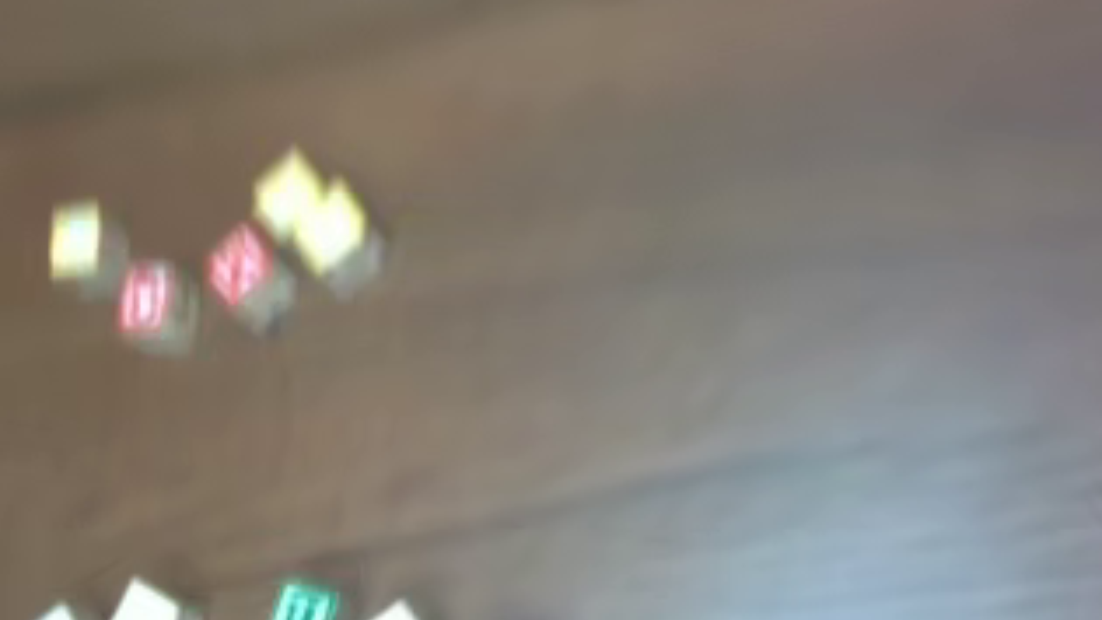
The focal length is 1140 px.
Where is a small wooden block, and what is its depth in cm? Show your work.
Position in the image: (152, 299)
Edges: (159, 264), (159, 352)
Span in the image = 352 - 264 = 88 px
Real span ≈ 4.5 cm
Depth = focal length * real span / span in the image = 1140 * 4.5 / 88 = 58.3 cm
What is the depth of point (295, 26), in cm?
61.8
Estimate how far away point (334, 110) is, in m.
0.608
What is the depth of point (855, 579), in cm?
45.6
